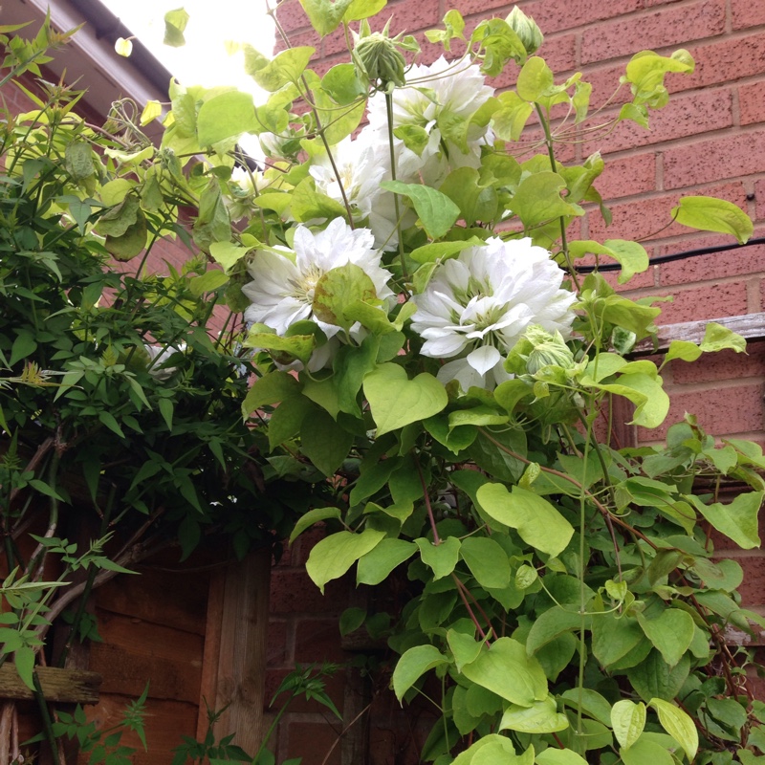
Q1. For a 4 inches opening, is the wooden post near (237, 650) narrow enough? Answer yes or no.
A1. Yes

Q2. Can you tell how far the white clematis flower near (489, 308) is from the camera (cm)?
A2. Approximately 108.0 centimeters

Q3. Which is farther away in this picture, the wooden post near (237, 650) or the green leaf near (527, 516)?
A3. The wooden post

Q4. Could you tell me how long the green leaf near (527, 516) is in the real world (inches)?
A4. Approximately 3.4 inches

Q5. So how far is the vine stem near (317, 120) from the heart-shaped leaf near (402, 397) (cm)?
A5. Approximately 28.2 centimeters

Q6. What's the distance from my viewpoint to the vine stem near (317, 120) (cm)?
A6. Approximately 114.3 centimeters

